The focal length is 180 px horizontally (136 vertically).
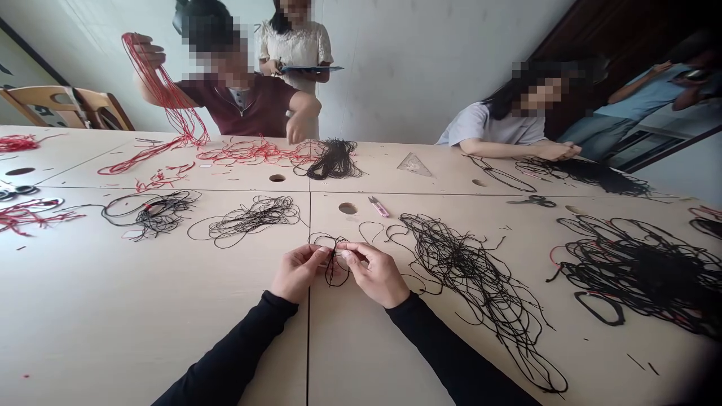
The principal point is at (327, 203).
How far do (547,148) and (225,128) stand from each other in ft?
4.913

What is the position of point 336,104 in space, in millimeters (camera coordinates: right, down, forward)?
(79, -1155, 1561)

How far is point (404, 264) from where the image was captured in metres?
0.349

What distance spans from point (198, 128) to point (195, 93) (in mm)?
295

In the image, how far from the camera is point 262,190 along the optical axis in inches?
20.20

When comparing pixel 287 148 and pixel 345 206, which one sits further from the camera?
pixel 287 148

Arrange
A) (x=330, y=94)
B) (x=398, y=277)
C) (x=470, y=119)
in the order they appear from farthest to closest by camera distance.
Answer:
(x=330, y=94)
(x=470, y=119)
(x=398, y=277)

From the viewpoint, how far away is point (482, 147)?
812 millimetres

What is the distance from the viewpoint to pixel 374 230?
41.4cm

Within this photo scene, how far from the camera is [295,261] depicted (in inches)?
10.94

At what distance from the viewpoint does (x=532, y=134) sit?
37.16 inches

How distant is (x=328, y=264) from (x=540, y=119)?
140.4cm

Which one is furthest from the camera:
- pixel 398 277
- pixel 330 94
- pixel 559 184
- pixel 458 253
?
pixel 330 94

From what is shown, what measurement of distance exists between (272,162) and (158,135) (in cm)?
55.3

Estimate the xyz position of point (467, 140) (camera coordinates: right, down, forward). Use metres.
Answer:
(0.663, -0.394, 0.840)

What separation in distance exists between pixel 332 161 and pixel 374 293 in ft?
1.878

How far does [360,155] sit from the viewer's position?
0.741m

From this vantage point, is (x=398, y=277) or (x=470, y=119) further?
(x=470, y=119)

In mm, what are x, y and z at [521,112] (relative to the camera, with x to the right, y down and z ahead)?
(841, -524, 772)

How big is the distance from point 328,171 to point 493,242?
1.659 ft

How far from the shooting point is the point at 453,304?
29.8 cm

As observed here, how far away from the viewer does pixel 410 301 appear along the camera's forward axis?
0.239 meters

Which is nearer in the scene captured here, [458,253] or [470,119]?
[458,253]
